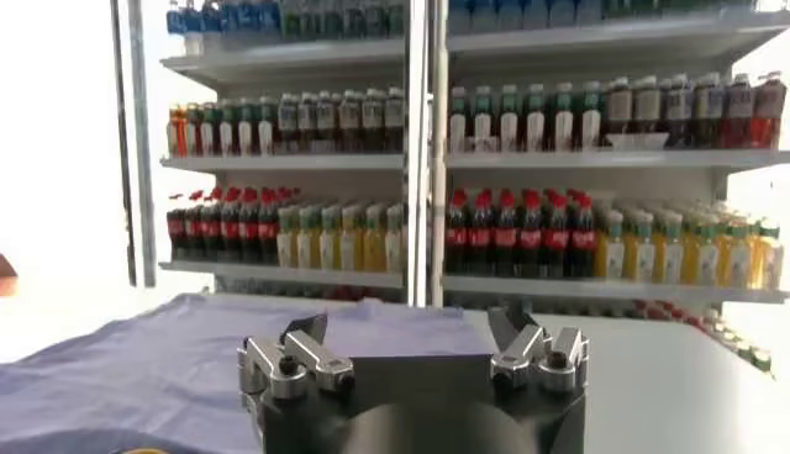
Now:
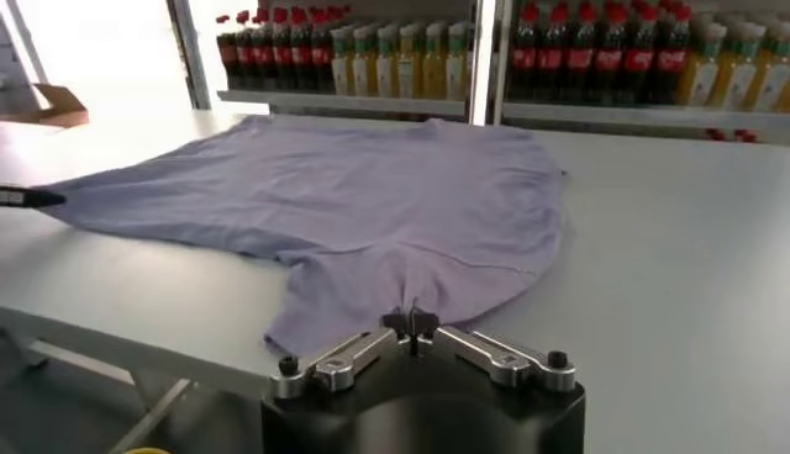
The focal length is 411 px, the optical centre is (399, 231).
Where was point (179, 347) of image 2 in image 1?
out of view
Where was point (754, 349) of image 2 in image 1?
out of view
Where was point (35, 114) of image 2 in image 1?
out of view
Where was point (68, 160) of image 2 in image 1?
out of view
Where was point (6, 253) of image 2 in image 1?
out of view
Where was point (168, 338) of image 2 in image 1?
out of view
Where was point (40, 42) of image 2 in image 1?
out of view
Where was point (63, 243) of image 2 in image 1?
out of view
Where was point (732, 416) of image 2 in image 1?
out of view
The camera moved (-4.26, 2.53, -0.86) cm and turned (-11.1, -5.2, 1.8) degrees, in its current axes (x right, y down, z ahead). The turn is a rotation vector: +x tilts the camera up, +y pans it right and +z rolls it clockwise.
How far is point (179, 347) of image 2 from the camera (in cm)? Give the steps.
Match in image 1: out of view, so can't triangulate
Depth by eye: about 28.8 cm
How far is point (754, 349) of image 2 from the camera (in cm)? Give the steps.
Match in image 1: out of view, so can't triangulate
Depth by eye: about 26.9 cm
